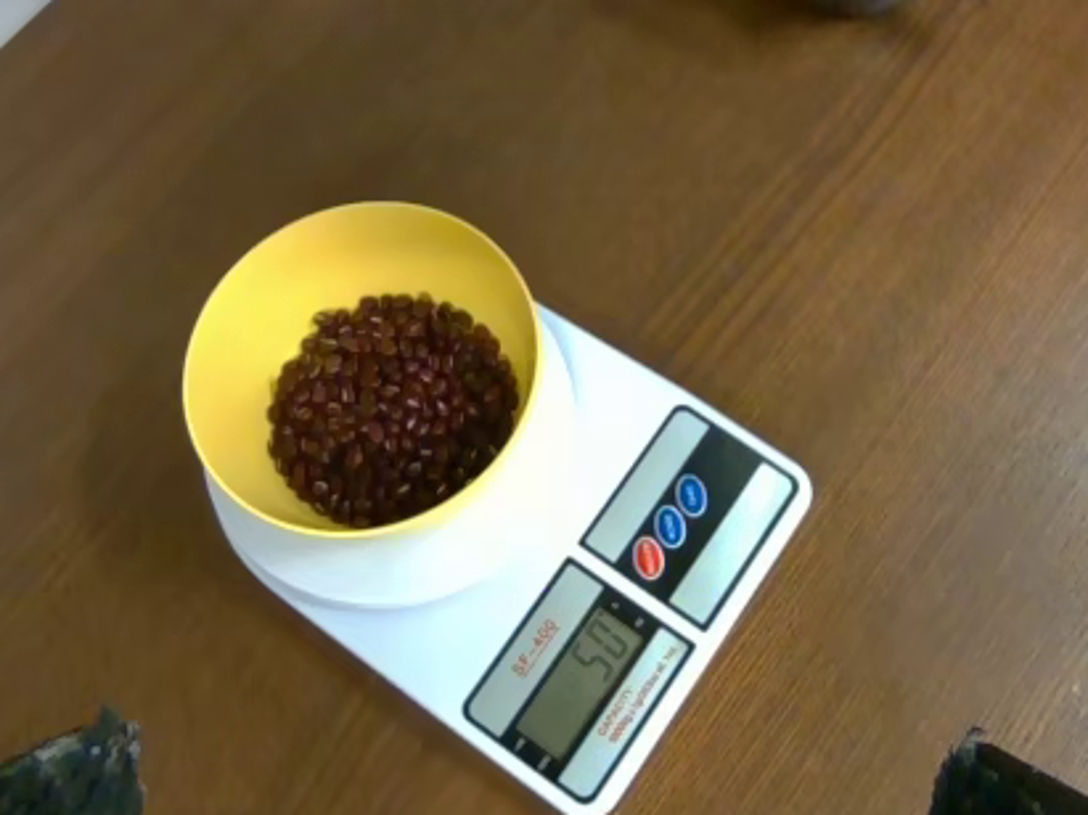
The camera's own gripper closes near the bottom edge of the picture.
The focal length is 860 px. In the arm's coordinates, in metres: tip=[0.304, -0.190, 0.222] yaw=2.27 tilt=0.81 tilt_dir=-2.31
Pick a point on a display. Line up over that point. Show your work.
Display: at (589, 681)
Going straight down, the gripper lands at: (626, 786)
Offset right in the image ≈ -0.012 m
Offset up in the image ≈ 0.036 m
Image right, in the arm's axes = (cos(yaw), sin(yaw)) = (cos(2.27), sin(2.27)) = (-0.644, 0.765)
Image up, in the arm's axes = (-sin(yaw), cos(yaw)) = (-0.765, -0.644)
Move = offset right × image right + offset up × image up = -0.012 × (-0.644, 0.765) + 0.036 × (-0.765, -0.644) = (-0.020, -0.032) m
Target = tip + move = (0.304, -0.190) + (-0.020, -0.032) = (0.284, -0.222) m
Distance to move = √((-0.020)² + (-0.032)²) = 0.038 m
Lined up before the move (within 0.02 m)? 0.038 ≥ 0.02, so no
